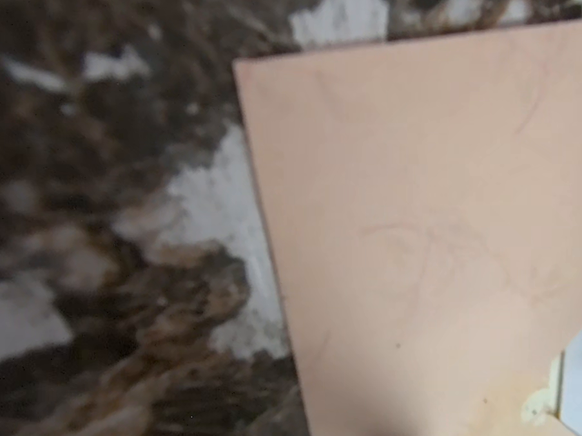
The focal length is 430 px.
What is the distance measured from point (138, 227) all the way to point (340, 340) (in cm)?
3.6

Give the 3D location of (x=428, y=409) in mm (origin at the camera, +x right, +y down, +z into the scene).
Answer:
(30, 39, 88)

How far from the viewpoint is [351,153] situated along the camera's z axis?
0.064 metres

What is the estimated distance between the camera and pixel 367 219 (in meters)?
0.068

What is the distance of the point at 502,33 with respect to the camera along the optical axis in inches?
2.52

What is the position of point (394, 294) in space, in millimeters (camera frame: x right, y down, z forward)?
(19, 13, 74)

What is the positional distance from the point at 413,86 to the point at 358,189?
0.64 inches

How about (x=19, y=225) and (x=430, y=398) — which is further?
(x=430, y=398)

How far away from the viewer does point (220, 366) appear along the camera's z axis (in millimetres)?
70

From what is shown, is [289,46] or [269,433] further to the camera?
[269,433]

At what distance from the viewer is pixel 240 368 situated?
71 millimetres

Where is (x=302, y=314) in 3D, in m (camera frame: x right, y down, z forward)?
(0.002, 0.015, 0.071)

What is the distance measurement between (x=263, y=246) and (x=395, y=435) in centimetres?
5.2

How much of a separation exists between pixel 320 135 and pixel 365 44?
0.013 metres

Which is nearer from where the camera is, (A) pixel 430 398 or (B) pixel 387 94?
(B) pixel 387 94

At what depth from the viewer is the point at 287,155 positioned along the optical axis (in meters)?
0.062

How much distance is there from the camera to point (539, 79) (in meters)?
0.068

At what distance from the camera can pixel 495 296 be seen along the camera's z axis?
8.1 centimetres

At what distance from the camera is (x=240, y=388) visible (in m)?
0.073

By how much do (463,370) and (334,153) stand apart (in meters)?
0.055

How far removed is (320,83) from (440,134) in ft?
0.068
